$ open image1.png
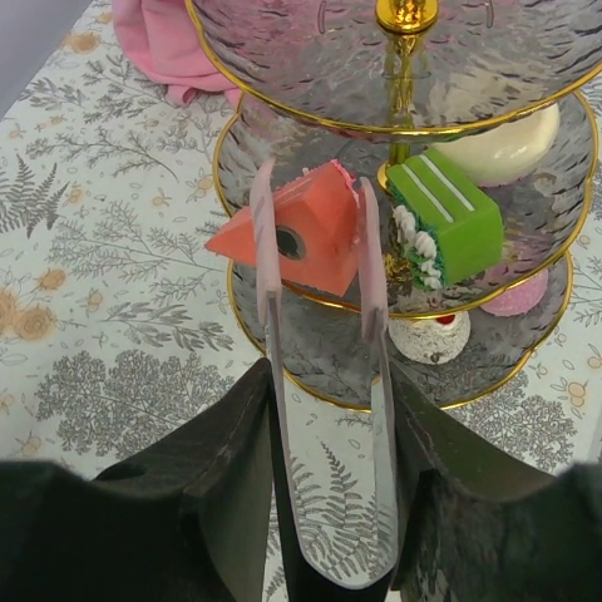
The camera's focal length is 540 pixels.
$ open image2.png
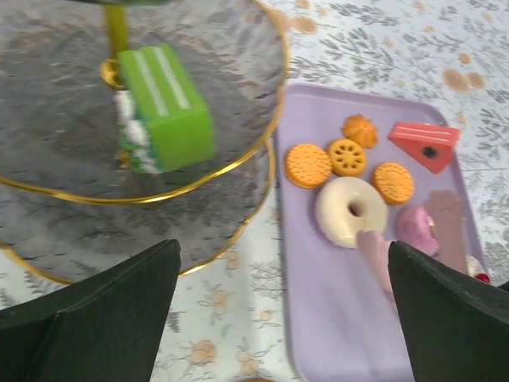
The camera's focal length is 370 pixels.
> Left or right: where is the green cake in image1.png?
right
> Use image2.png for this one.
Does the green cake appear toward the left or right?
left
